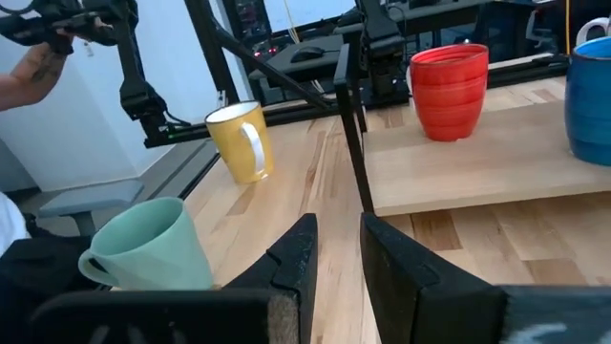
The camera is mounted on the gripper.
### Right or left: which direction should I push the teal mug located at (147, 251) to close its gap with the photo's centre line?
Right

### If the lettered mug located at (236, 122) and the teal mug located at (147, 251) swapped places, would the lettered mug located at (236, 122) look smaller to the camera afterward?
No

